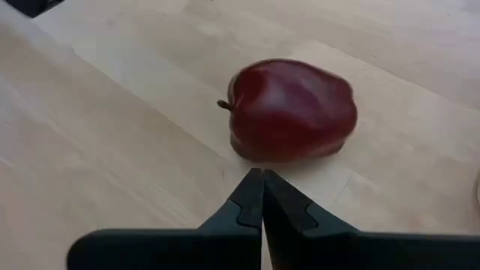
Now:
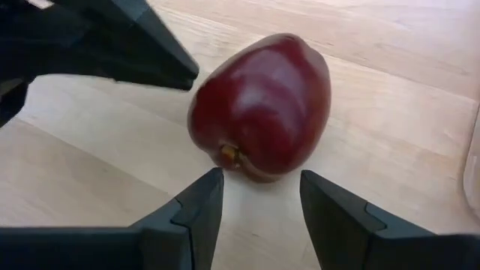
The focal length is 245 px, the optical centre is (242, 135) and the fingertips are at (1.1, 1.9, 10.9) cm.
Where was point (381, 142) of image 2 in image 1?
[407, 144]
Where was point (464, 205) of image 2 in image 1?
[475, 206]
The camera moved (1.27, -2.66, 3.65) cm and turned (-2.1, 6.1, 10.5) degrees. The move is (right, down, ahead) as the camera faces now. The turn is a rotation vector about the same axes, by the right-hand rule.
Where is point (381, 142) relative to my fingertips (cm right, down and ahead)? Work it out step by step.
In image 1: (407, 144)
Lens distortion: small
With the camera's turn undone = (407, 144) rotated by (2.1, -6.1, -10.5) degrees = (370, 109)
Shift in y = 109 - 142 = -33 px
Pixels from centre = 109 - 135 = -26 px
Depth = (focal length * move down - pixels from centre * move ahead) / shift = (245 * (-2.66) - (-26) * 3.65) / (-33) = (-651.7 - (-94.9)) / (-33) = -556.8 / (-33) = 16.9 cm
Right of the camera = (x - centre x) * depth / focal length = (381 - 242) * 16.9 / 245 = 9.6 cm
Down from the camera = (y - centre y) * depth / focal length = (142 - 135) * 16.9 / 245 = 0.5 cm
Offset = (right, down, depth) - fingertips = (9.6, 0.5, 16.9) - (1.1, 1.9, 10.9) = (8.5, -1.4, 6.0) cm
Would the fingertips close on that exact spot? no
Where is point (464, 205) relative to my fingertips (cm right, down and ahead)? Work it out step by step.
In image 1: (475, 206)
Lens distortion: small
With the camera's turn undone = (475, 206) rotated by (2.1, -6.1, -10.5) degrees = (436, 153)
Shift in y = 153 - 205 = -52 px
Pixels from centre = 153 - 135 = 18 px
Depth = (focal length * move down - pixels from centre * move ahead) / shift = (245 * (-2.66) - 18 * 3.65) / (-52) = (-651.7 - 65.7) / (-52) = -717.4 / (-52) = 13.8 cm
Right of the camera = (x - centre x) * depth / focal length = (464 - 242) * 13.8 / 245 = 12.5 cm
Down from the camera = (y - centre y) * depth / focal length = (205 - 135) * 13.8 / 245 = 3.9 cm
Offset = (right, down, depth) - fingertips = (12.5, 3.9, 13.8) - (1.1, 1.9, 10.9) = (11.4, 2.0, 2.9) cm
Would the fingertips close on that exact spot? no
